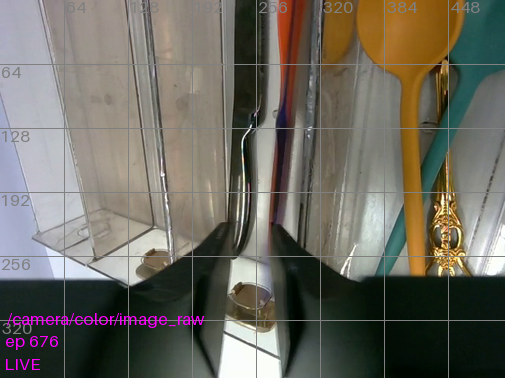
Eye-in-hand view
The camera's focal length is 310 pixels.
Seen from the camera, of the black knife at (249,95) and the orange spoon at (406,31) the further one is the black knife.
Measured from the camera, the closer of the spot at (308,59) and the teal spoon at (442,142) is the teal spoon at (442,142).
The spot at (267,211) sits 210 mm from the camera.
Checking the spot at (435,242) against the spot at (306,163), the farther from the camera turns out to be the spot at (435,242).
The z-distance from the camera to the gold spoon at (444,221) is 153 mm.
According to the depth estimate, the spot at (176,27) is 200 mm from the camera.
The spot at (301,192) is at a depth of 128 mm.
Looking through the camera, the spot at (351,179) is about 173 mm away.
